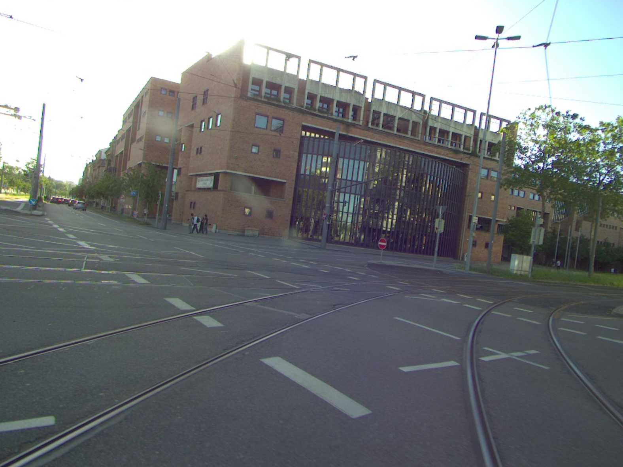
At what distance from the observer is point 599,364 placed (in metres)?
5.95

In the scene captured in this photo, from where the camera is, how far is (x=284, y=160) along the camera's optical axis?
44.3m

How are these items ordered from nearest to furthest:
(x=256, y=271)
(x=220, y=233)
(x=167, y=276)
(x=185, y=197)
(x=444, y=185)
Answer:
(x=167, y=276)
(x=256, y=271)
(x=220, y=233)
(x=444, y=185)
(x=185, y=197)

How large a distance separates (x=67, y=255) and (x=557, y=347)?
11.7 m

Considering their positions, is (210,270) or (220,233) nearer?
(210,270)

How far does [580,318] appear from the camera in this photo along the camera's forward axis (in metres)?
10.8

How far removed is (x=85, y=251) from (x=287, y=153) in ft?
111

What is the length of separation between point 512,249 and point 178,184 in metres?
60.2

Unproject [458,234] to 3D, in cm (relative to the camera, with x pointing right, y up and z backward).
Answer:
(2044, -20, -5295)

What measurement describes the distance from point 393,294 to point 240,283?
4467mm

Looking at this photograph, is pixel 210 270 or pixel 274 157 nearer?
pixel 210 270

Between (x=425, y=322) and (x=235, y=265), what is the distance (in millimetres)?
7968

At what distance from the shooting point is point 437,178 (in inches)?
1891

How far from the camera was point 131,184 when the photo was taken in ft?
175

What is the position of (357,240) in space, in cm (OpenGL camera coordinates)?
(541, -71, -4504)

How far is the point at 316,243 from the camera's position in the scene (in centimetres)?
4481

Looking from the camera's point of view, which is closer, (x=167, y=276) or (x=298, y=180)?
(x=167, y=276)

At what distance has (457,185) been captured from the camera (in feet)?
168

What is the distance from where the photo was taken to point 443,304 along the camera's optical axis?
1028 cm

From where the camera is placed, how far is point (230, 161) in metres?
42.5

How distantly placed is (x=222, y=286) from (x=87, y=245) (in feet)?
25.0

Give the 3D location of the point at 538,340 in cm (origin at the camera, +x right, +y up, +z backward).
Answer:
(440, -200, -724)

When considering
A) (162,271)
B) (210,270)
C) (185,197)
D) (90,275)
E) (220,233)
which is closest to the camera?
(90,275)
